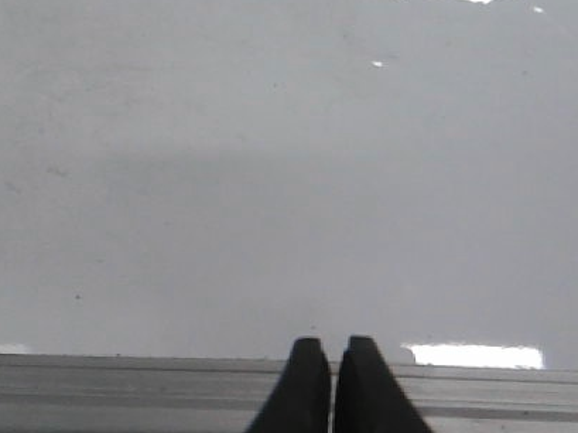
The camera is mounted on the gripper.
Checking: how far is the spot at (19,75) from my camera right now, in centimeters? 19 centimeters
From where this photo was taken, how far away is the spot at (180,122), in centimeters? 18 centimeters
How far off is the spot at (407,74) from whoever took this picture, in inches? 7 inches
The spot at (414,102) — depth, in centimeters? 18 centimeters
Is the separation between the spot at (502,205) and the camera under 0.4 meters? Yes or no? yes
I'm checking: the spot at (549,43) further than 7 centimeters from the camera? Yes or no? yes
